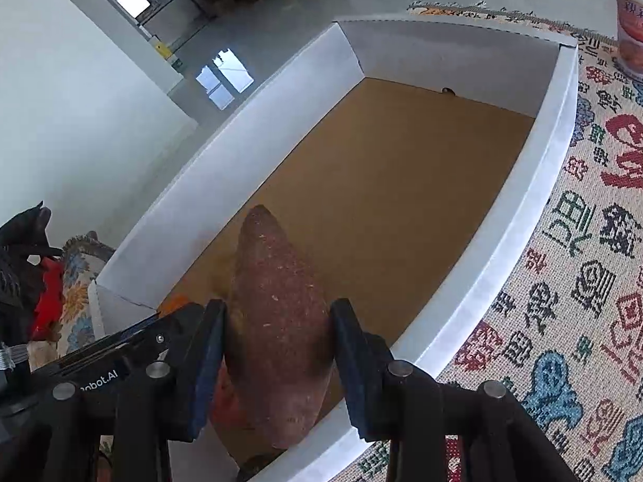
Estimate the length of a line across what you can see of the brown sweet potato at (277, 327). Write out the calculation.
Real size: about 3.5 cm
Edge pixels: (226, 325), (330, 330)
Size in pixels = sqrt((330 - 226)^2 + (330 - 325)^2) = 104 px
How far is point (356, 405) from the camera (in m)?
0.072
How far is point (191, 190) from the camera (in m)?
0.360
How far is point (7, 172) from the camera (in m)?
1.374
